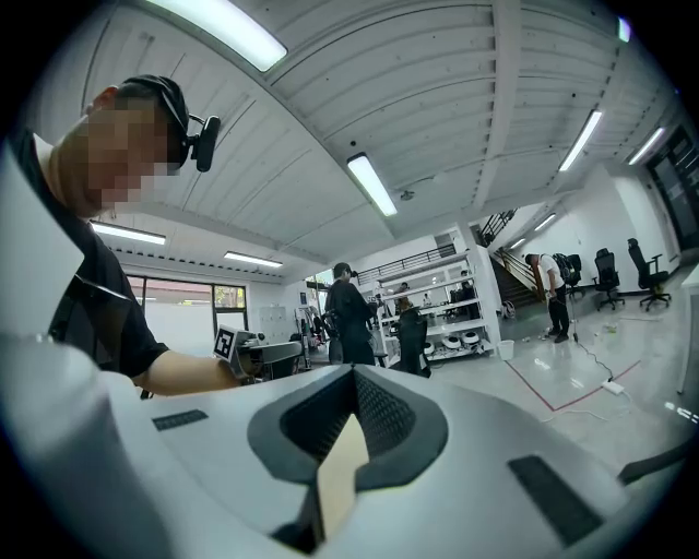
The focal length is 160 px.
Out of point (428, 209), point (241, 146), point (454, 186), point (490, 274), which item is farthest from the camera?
point (490, 274)

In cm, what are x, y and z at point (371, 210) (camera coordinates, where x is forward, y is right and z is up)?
(233.6, 28.9, 106.8)

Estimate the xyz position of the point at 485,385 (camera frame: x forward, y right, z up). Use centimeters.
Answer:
(150.3, 164.1, -128.9)

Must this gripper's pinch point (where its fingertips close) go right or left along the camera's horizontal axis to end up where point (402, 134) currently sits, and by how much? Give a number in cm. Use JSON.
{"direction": "right", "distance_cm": 53.0}

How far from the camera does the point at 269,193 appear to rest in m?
1.83

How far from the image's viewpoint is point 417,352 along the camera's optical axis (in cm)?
155.7

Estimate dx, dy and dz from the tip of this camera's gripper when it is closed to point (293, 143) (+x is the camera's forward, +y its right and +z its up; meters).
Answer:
(1.168, -0.567, 1.394)

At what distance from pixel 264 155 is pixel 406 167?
1.67 meters

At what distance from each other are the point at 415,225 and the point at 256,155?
10.260ft

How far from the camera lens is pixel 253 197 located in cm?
180.4

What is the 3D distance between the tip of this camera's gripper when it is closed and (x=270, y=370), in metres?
0.27

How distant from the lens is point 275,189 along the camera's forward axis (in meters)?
1.80

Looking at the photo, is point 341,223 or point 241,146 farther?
point 341,223

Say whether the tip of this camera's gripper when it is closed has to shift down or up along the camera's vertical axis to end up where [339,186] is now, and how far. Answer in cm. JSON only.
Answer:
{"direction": "up", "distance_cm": 130.8}

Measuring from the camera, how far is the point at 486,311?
2.53 metres

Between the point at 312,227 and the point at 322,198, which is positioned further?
the point at 312,227

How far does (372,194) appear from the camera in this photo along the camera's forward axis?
5.838 feet

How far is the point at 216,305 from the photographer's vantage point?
3.44 m

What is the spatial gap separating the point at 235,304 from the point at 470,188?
5861 mm

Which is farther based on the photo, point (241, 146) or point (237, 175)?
point (237, 175)

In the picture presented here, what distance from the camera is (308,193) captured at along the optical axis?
200.5 cm

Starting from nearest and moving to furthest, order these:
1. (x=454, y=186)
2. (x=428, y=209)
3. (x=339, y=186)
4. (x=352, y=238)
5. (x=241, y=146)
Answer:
(x=241, y=146), (x=339, y=186), (x=454, y=186), (x=428, y=209), (x=352, y=238)

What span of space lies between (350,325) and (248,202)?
2.04 m

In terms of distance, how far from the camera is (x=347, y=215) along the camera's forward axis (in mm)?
2660

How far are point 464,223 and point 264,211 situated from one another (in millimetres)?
3621

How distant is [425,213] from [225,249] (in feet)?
13.12

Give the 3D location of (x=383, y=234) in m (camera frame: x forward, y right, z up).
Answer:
(3.567, 0.701, 1.061)
